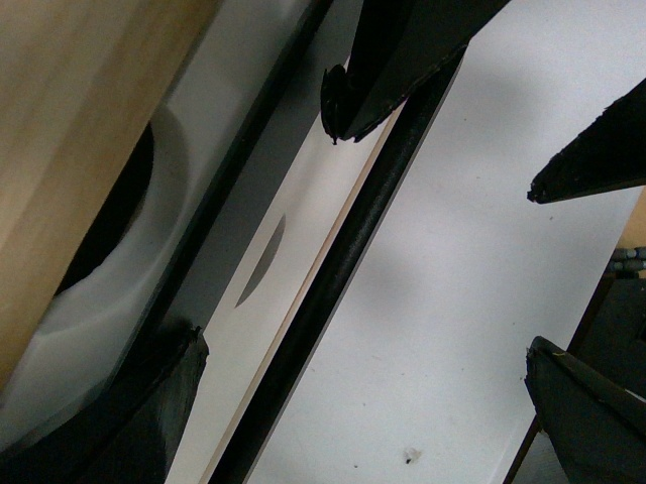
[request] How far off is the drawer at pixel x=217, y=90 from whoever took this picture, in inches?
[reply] 2.9 in
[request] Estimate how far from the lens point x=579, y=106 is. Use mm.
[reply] 246 mm
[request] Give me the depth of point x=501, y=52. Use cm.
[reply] 26.0 cm
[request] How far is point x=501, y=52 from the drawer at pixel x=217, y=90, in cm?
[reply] 25.0 cm
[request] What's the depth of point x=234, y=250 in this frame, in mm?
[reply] 104 mm
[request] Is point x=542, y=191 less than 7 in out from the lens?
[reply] yep
